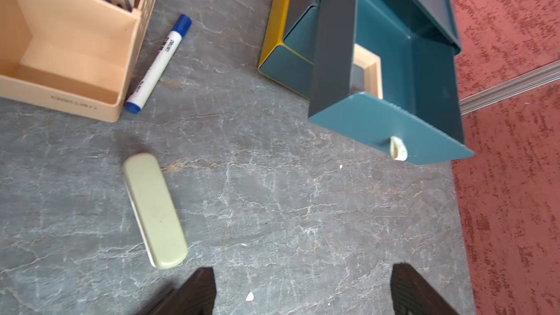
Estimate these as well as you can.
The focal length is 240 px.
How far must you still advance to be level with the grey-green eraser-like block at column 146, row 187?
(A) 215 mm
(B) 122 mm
B
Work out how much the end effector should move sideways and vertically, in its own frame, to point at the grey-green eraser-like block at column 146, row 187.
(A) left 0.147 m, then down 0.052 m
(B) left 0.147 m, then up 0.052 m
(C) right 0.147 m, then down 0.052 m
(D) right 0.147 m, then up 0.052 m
A
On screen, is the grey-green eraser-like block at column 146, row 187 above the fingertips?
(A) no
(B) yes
B
